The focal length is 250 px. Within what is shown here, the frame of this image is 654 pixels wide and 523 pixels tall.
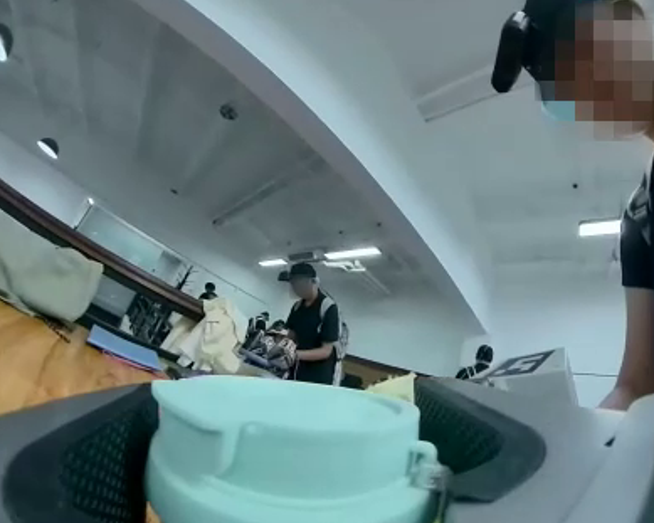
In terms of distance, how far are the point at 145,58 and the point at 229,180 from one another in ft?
8.50

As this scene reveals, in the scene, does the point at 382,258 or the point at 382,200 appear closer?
the point at 382,200

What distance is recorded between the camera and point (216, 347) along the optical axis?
818 mm

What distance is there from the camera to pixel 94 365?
36.7cm

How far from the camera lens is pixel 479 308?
3.07 m

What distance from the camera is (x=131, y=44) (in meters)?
2.25

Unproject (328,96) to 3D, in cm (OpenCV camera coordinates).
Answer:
(3.1, -101.8, 141.0)

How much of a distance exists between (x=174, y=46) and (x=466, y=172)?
3.94 m

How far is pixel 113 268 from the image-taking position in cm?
64.6

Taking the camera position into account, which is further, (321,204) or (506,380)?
(321,204)

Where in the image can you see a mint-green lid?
(288, 461)

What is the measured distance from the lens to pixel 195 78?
107.88 inches

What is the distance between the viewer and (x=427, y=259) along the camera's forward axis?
228.5 cm

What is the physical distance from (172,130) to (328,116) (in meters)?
3.94

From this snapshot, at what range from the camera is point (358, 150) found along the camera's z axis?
154.4 cm

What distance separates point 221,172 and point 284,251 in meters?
2.42

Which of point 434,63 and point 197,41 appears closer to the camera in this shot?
point 197,41

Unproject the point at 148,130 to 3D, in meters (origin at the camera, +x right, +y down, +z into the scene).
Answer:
(-3.368, -2.566, 3.841)
